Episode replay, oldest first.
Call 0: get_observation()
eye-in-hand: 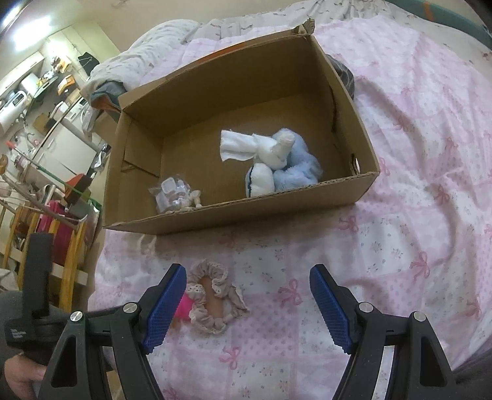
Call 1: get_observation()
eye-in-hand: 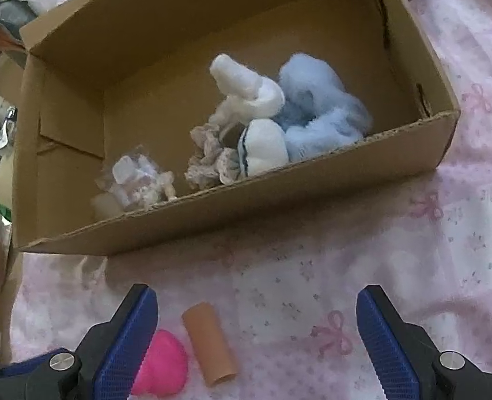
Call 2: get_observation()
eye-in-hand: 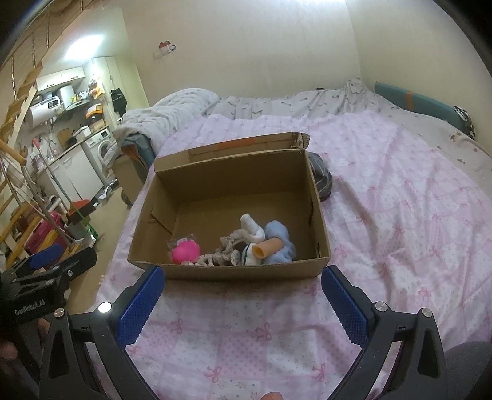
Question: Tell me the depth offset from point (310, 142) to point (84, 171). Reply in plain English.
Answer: The offset in depth of point (84, 171) relative to point (310, 142) is 1318 millimetres.

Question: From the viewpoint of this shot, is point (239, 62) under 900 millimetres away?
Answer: no

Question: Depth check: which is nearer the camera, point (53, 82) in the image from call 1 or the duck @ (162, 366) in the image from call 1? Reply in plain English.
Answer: When point (53, 82) in the image from call 1 and the duck @ (162, 366) in the image from call 1 are compared by distance to the camera, the closer is the duck @ (162, 366) in the image from call 1.

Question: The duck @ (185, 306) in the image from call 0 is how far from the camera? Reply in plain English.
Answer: Along the camera's viewing axis, the duck @ (185, 306) in the image from call 0 is 181 millimetres out.

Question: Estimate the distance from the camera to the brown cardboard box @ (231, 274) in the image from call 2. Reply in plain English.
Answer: The photo places the brown cardboard box @ (231, 274) in the image from call 2 at a depth of 243 millimetres.

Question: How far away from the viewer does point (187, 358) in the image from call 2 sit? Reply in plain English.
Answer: By my estimate, point (187, 358) in the image from call 2 is 196 millimetres from the camera.

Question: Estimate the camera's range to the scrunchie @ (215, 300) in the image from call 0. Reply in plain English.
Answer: The z-distance from the camera to the scrunchie @ (215, 300) in the image from call 0 is 183 millimetres.

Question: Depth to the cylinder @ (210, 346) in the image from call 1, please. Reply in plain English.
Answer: The range from the camera to the cylinder @ (210, 346) in the image from call 1 is 203 millimetres.

